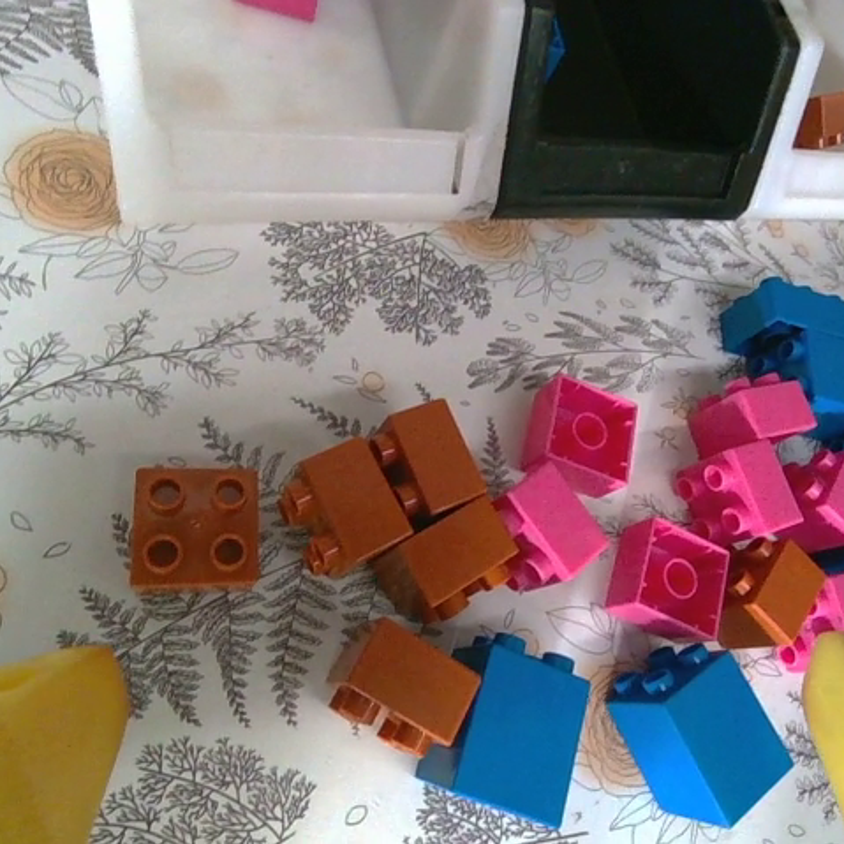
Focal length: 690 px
If the robot shifts sideways to the camera's right, does it go away from or toward the blue brick near 696,730?
A: away from
B: toward
Answer: B
Suppose I rotate this shot 90° clockwise to make it portrait. Will the orange-brown brick near 194,529 sit higher or lower in the frame than the pink brick near 582,427?
A: lower
B: higher
Answer: B
Would the left-right distance between the pink brick near 582,427 and the orange-brown brick near 194,529 start shrinking if the pink brick near 582,427 rolled toward the left of the picture?
A: no
B: yes
Answer: B
A card covers exactly one half of the image, left or right. Which half must it be if the blue brick near 696,730 is hidden?
A: right
B: left
Answer: A
